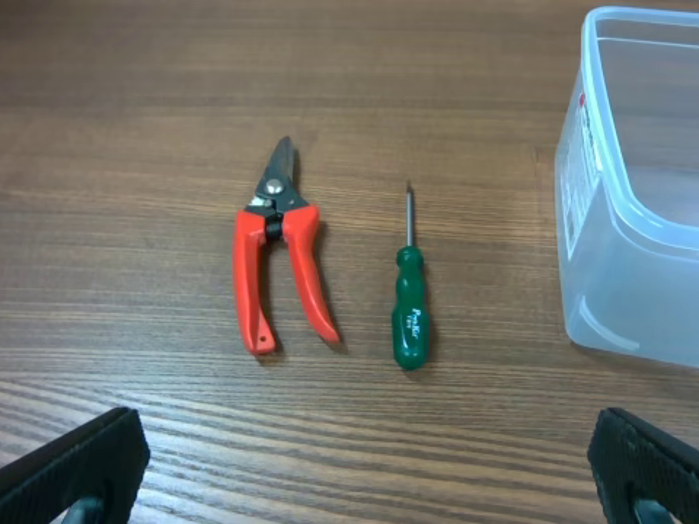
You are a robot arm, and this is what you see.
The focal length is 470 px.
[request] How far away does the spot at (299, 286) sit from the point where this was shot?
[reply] 25.2 centimeters.
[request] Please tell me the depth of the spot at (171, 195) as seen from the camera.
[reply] 32.4 centimeters.
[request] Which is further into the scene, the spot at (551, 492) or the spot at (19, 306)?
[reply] The spot at (19, 306).
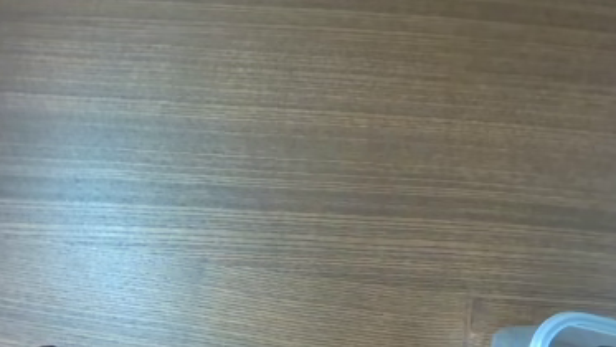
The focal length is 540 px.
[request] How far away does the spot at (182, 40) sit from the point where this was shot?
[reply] 37.4 centimeters.
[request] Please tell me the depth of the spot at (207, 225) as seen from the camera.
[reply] 34.1 centimeters.
